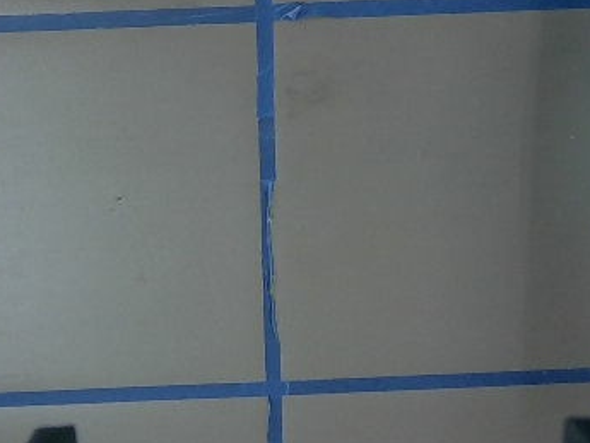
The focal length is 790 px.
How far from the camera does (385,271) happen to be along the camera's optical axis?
0.51 metres

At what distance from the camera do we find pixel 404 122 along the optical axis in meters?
0.49

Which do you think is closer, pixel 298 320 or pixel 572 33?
pixel 572 33

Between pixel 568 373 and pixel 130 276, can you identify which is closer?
pixel 130 276

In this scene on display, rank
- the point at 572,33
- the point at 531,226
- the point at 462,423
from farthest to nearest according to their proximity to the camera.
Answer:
the point at 462,423
the point at 531,226
the point at 572,33

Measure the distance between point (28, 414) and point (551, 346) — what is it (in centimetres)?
34.4

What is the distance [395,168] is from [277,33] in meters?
0.11

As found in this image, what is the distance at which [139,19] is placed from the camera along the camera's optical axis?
461mm

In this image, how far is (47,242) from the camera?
49.4 centimetres

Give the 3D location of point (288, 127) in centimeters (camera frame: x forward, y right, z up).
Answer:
(48.3, -0.4, 5.8)

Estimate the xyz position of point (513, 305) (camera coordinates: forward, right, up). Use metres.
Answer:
(0.522, 0.140, -0.053)

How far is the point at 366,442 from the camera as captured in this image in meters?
0.54

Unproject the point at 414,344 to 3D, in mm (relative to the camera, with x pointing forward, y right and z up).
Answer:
(525, 77, -79)

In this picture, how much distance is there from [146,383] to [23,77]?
211 millimetres

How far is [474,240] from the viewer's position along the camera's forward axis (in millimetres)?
509

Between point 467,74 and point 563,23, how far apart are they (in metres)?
0.07

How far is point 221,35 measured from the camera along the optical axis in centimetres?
46.6

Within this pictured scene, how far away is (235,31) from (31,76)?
0.13m

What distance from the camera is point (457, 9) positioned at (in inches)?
18.50

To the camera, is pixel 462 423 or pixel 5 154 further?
pixel 462 423

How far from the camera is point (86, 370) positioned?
0.52 m

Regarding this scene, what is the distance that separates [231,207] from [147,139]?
0.220 feet

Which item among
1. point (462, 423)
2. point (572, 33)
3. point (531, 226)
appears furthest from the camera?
point (462, 423)
